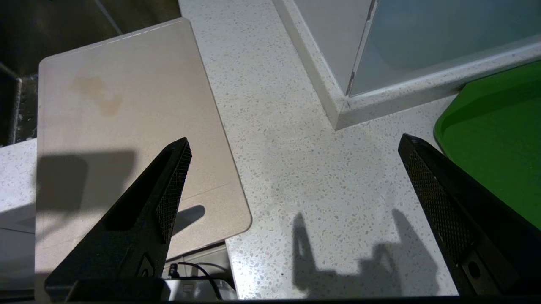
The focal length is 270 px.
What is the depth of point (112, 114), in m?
0.393
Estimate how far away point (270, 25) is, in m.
0.456
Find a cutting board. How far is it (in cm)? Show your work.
Position in the image: (127, 126)
Edges: (36, 179), (222, 124)
Apparent size = sqrt((222 - 36)^2 + (179 - 124)^2) = 194 px
Real size: about 25.3 cm
Depth = focal length * real size / apparent size = 270 * 25.3 / 194 = 35.2 cm
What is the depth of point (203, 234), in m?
0.310
